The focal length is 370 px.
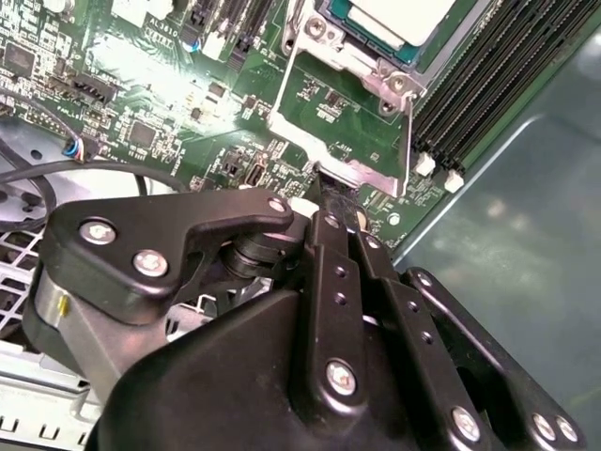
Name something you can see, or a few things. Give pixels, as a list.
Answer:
- cpu cover (372, 172)

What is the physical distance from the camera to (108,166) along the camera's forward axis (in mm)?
187

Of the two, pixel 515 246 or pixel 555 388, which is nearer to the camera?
pixel 555 388

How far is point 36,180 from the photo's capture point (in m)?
0.18

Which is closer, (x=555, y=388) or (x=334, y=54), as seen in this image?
(x=555, y=388)

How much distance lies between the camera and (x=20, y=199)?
8.73 inches

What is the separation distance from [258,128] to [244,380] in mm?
148

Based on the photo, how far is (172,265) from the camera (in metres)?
0.07

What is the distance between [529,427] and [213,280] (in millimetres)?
81

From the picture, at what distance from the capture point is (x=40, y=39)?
0.527ft

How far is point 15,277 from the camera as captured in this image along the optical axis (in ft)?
0.61

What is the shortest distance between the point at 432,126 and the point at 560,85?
0.06 meters

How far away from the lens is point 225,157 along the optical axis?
0.20 meters

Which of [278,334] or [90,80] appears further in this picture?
[90,80]

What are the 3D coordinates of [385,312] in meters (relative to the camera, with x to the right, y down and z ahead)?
(0.022, 0.022, 0.093)

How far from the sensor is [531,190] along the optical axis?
171mm

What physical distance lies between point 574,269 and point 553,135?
6.8 centimetres

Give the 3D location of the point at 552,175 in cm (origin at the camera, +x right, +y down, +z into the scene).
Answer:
(11.3, -2.2, 16.5)
